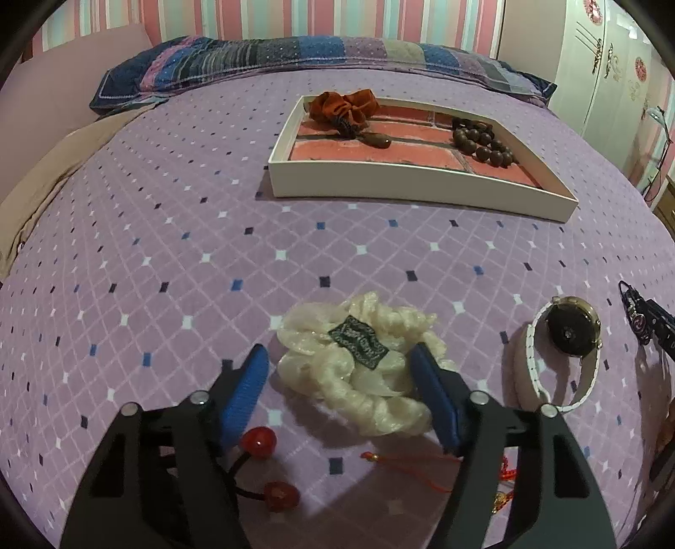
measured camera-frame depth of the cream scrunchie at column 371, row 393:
9.6 cm.
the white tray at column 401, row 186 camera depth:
19.7 cm.
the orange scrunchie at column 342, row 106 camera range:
28.3 cm.
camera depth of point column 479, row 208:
20.8 cm.
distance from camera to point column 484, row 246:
17.8 cm.
